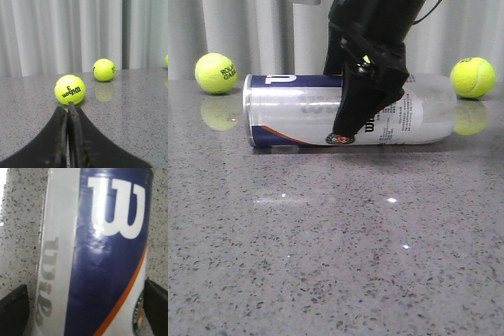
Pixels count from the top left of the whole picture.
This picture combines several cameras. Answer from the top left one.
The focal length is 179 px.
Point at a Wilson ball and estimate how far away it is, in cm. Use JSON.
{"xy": [69, 89], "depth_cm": 37.0}
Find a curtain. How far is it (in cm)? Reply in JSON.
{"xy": [34, 33], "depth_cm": 66.6}
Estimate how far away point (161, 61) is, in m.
0.67
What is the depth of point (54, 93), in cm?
48.1
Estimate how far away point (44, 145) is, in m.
0.07
